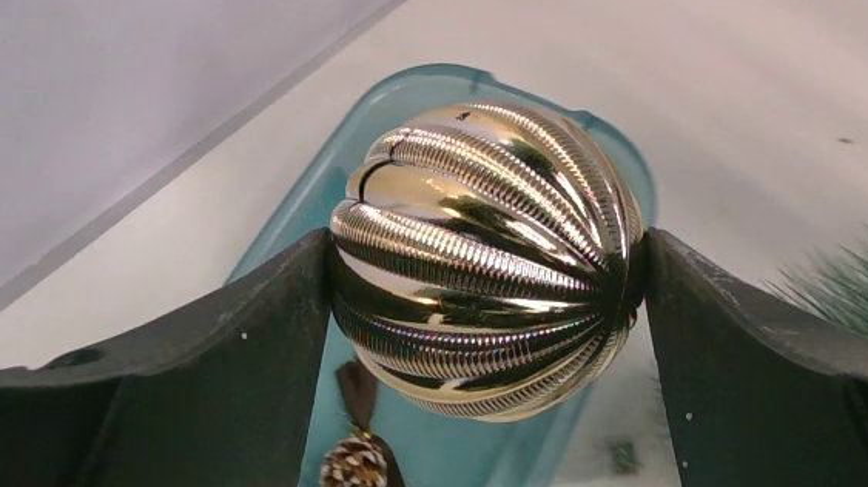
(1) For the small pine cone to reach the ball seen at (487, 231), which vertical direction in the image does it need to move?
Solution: up
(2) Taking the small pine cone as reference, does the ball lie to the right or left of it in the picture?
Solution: right
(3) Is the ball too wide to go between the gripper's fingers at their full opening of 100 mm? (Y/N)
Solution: N
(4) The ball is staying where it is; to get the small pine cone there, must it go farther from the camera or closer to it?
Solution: closer
